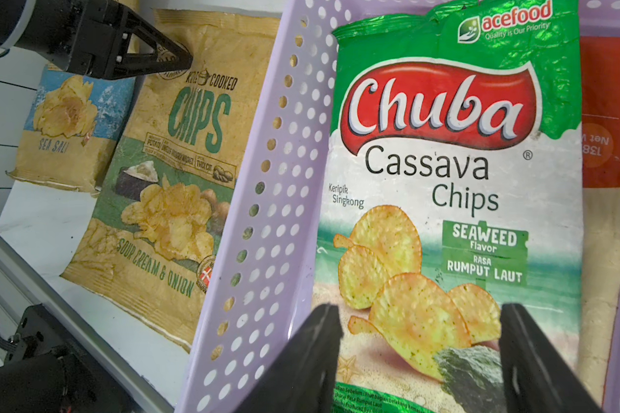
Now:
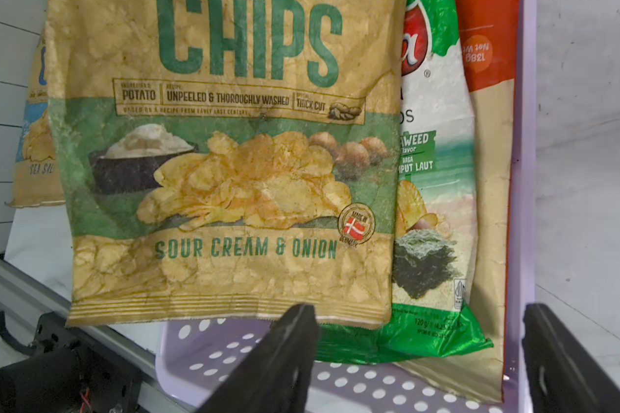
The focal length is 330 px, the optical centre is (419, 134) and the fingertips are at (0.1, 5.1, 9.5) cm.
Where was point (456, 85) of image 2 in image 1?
[569, 181]
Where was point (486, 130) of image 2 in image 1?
[593, 243]
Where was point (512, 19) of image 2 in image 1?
out of view
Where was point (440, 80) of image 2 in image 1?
[546, 169]
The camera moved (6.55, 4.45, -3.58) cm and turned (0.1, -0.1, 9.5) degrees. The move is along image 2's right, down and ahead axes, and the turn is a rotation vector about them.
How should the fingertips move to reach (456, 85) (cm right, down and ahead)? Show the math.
In image 1: (569, 181)
Lens distortion: small
With the camera's turn undone = (569, 181) rotated by (-0.1, 0.1, -9.5) degrees = (575, 156)
Shift in x = 575 - 456 = 119 px
Pixels from centre = 575 - 419 = 156 px
Depth = (focal length * move right - pixels from centre * move ahead) / shift = (330 * 6.55 - 156 * (-3.58)) / 119 = (2161.5 - (-558.48)) / 119 = 2719.98 / 119 = 22.9 cm
Right of the camera ~ 2.6 cm
Down from the camera ~ -3.1 cm
Offset = (right, down, depth) - fingertips = (2.6, -3.1, 22.9) - (0.1, 5.1, 9.5) = (2.5, -8.2, 13.4) cm
If I closed now, would that point be between the fingertips? no
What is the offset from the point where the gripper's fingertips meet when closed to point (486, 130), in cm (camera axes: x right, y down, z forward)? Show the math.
In image 1: (593, 243)
Lens distortion: small
With the camera's turn undone = (593, 243) rotated by (-0.1, 0.1, -9.5) degrees = (610, 213)
Shift in x = 610 - 486 = 124 px
Pixels from centre = 610 - 419 = 191 px
Depth = (focal length * move right - pixels from centre * move ahead) / shift = (330 * 6.55 - 191 * (-3.58)) / 124 = (2161.5 - (-683.78)) / 124 = 2845.28 / 124 = 22.9 cm
Right of the camera = (x - centre x) * depth / focal length = (486 - 419) * 22.9 / 330 = 4.6 cm
Down from the camera = (y - centre y) * depth / focal length = (130 - 134) * 22.9 / 330 = -0.3 cm
Offset = (right, down, depth) - fingertips = (4.6, -0.3, 22.9) - (0.1, 5.1, 9.5) = (4.5, -5.4, 13.4) cm
If I closed now, would that point be between the fingertips? no
